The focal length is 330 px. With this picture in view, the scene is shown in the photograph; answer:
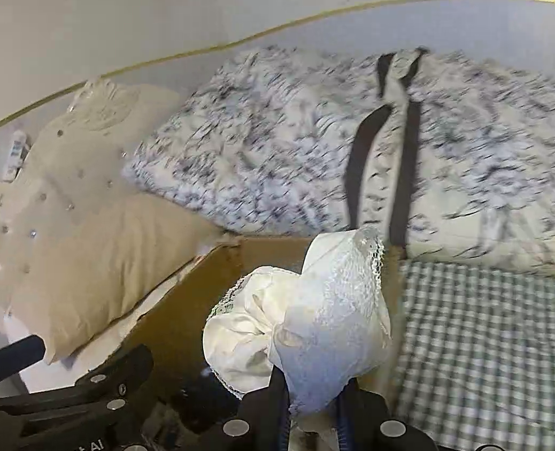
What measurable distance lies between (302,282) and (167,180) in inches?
27.71

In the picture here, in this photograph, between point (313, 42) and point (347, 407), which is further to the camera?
point (313, 42)

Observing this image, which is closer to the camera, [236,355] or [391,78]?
[236,355]

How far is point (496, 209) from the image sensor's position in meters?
0.416

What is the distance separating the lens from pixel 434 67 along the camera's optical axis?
2.325ft

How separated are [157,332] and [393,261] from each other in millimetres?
250

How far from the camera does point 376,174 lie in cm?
53.0

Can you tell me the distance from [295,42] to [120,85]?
0.797 m

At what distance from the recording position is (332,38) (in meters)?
1.270

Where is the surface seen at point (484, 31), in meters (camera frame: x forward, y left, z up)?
(0.862, -0.695, 0.741)

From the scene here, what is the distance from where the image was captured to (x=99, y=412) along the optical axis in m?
0.101

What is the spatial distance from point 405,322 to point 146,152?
29.78 inches

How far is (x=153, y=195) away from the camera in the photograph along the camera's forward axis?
779mm

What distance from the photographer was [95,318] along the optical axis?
52.4cm

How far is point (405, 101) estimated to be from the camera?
0.654 m

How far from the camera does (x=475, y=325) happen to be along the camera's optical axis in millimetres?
355

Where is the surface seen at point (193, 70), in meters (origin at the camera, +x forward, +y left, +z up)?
(1.496, 0.429, 0.788)

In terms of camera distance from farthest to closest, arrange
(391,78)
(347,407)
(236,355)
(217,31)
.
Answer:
(217,31)
(391,78)
(236,355)
(347,407)

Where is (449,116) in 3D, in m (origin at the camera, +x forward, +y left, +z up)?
(0.566, -0.329, 0.228)

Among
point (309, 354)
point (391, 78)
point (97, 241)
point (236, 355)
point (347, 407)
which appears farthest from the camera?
point (391, 78)

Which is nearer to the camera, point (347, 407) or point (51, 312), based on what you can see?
point (347, 407)

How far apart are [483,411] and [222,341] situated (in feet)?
0.958

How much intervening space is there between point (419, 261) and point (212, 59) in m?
1.545
